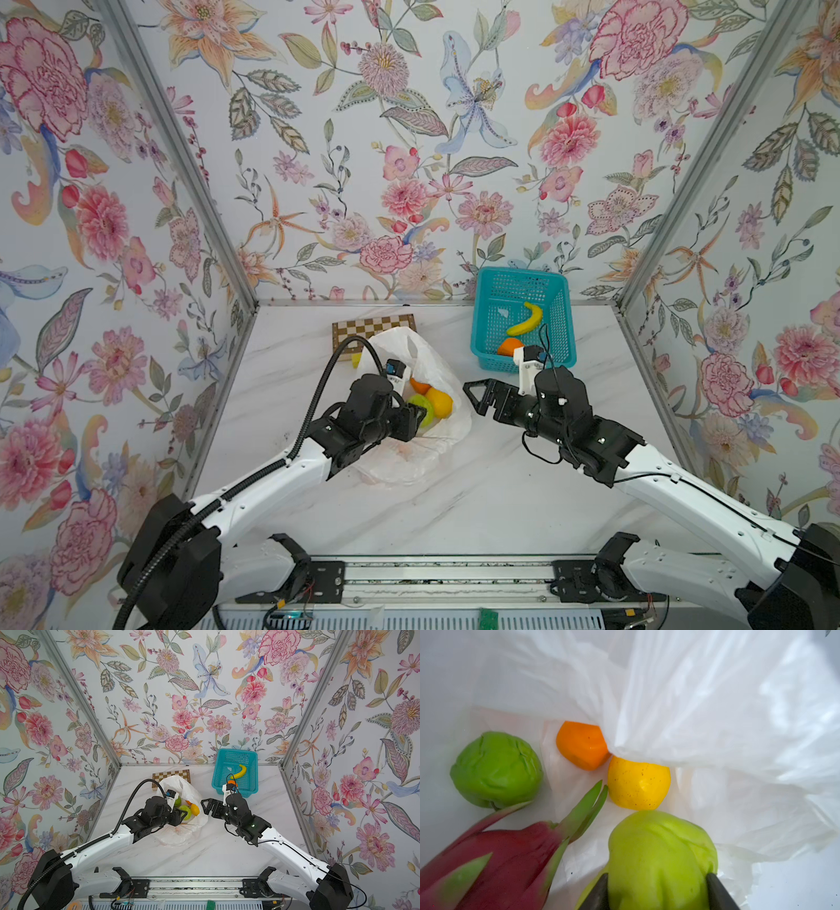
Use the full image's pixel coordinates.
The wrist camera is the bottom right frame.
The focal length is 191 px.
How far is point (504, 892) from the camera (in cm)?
13.3
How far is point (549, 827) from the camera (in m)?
0.179
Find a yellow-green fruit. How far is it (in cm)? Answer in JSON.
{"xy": [654, 841], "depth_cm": 8.2}
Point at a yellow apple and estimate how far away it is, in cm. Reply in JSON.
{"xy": [638, 782], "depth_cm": 19.9}
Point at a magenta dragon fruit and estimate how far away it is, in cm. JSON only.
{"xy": [477, 876], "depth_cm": 12.2}
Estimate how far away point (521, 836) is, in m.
0.162
